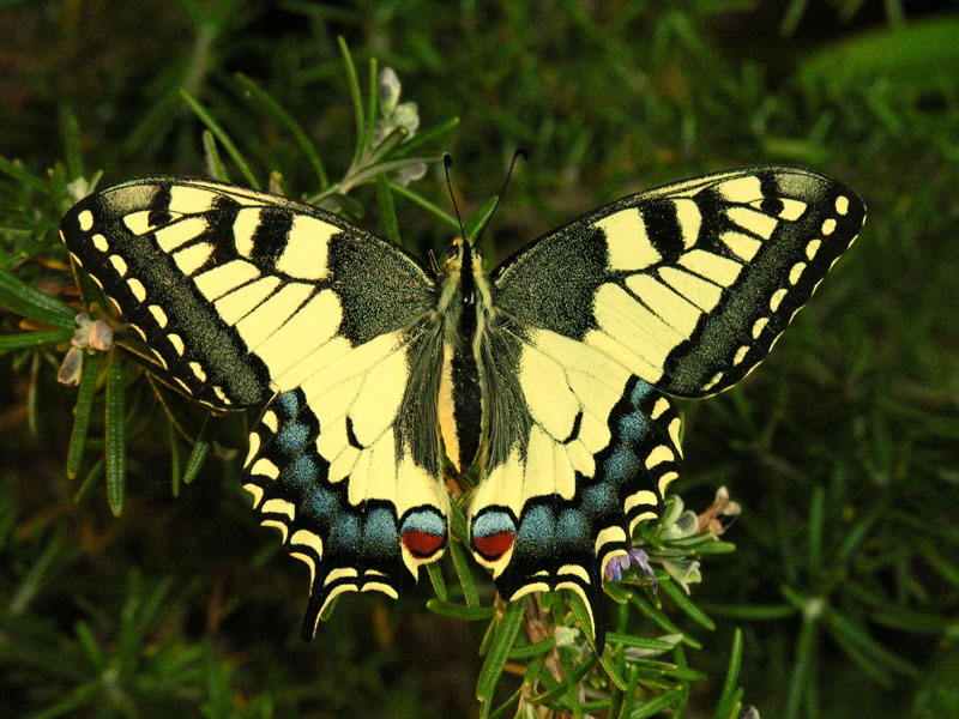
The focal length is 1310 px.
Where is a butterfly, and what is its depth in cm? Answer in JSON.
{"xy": [463, 363], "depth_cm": 13.4}
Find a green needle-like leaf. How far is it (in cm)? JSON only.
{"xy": [115, 434], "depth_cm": 11.8}
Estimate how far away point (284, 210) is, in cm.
12.3
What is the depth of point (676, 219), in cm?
12.7
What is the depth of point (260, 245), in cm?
12.3
